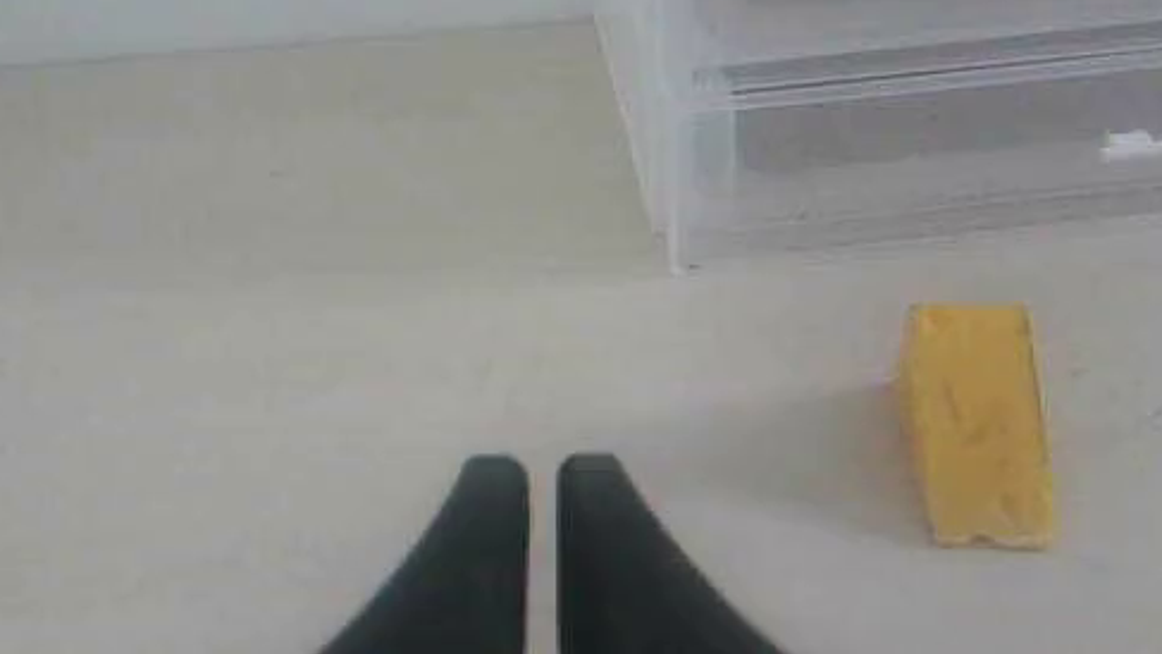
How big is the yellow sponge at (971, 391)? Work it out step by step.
Physical size ~ 7.2 cm
Edge pixels: (961, 304), (989, 546)
Size in pixels = sqrt((989 - 961)**2 + (546 - 304)**2) = 244 px
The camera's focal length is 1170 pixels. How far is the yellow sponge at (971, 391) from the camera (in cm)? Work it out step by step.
Depth = focal length * physical size / size in pixels = 1170 * 7.2 / 244 = 34.5 cm
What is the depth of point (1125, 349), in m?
0.42
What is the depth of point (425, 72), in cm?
64.7
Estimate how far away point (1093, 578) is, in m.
0.34
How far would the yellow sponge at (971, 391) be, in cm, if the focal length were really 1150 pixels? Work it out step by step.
Depth = focal length * physical size / size in pixels = 1150 * 7.2 / 244 = 33.9 cm
